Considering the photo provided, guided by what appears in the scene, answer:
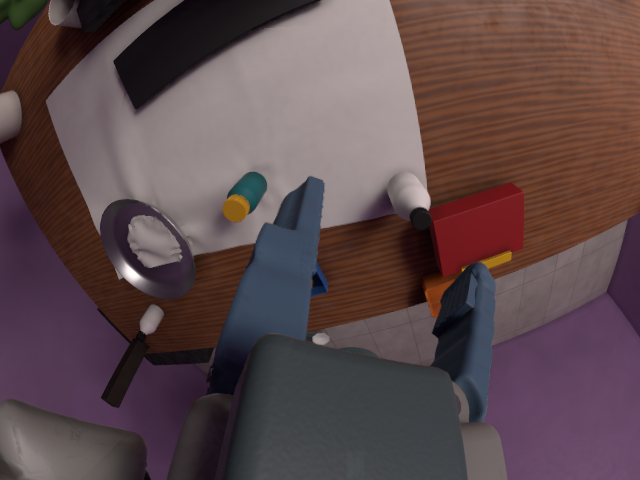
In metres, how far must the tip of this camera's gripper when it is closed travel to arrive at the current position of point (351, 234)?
0.429

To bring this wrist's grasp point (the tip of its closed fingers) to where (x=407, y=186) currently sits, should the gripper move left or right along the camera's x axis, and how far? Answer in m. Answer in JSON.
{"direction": "right", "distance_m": 0.147}

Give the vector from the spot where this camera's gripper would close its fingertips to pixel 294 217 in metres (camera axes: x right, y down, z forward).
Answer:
(-0.008, 0.010, -0.041)

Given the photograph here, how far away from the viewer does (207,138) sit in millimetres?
475

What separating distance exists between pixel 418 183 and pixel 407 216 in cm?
6.5

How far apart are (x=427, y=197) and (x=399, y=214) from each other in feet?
0.184

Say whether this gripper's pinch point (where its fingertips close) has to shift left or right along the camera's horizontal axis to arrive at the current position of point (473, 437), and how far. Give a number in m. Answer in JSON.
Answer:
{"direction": "right", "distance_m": 0.041}

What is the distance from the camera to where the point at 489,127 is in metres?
0.424

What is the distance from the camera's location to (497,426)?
4.541 ft

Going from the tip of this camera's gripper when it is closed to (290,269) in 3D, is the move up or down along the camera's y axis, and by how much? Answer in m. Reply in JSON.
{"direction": "down", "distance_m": 0.028}

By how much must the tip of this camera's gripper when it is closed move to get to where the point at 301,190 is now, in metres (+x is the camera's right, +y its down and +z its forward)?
(-0.007, -0.005, -0.021)

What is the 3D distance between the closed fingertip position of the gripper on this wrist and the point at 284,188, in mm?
389

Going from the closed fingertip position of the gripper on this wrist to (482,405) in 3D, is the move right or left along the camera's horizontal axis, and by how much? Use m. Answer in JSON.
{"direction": "right", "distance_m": 0.056}

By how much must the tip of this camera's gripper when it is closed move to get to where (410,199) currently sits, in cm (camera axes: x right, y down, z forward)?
(14.7, -4.6, 26.6)

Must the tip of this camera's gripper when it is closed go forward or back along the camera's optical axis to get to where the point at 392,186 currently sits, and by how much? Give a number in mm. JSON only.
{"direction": "forward", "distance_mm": 321}

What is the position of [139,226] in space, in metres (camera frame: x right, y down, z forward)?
(-0.452, -0.034, 0.579)

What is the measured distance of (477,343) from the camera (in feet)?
0.292

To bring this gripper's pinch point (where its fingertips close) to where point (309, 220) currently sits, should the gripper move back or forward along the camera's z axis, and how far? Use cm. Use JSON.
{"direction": "back", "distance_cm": 4.4}

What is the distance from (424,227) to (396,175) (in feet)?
0.445

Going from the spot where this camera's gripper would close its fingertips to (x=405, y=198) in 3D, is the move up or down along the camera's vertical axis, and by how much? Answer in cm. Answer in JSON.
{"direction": "up", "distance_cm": 4.8}
